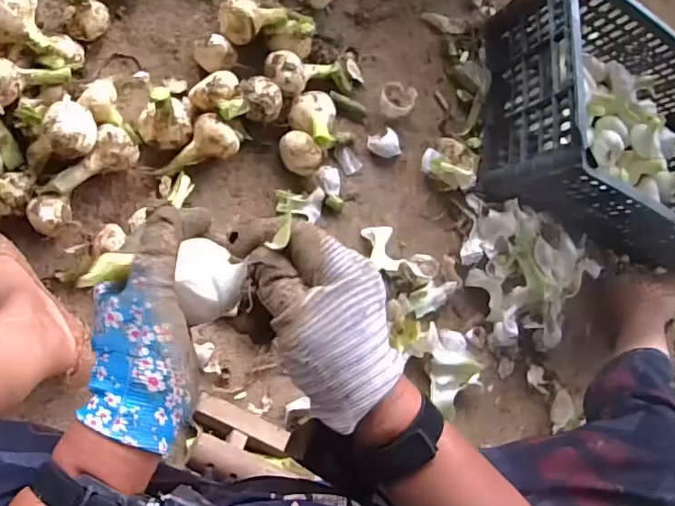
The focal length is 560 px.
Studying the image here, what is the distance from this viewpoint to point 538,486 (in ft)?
1.491

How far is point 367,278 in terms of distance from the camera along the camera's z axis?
12.04 inches

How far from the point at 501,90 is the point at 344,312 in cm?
59.2

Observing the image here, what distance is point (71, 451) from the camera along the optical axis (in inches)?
9.88

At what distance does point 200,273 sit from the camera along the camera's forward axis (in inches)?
12.08

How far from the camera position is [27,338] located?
0.435 metres

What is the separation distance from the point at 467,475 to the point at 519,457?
0.203 meters

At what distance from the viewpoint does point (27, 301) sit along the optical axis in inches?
18.68

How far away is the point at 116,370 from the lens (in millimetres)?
264

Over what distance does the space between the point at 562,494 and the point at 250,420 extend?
370mm

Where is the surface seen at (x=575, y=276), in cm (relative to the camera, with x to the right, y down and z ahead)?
(33.1, 1.5, 71.3)

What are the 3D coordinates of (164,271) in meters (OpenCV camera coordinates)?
(-0.088, 0.009, 0.275)

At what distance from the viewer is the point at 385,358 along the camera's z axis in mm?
310

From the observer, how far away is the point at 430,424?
316mm

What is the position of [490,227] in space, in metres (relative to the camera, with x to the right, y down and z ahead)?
(0.217, -0.042, 0.760)
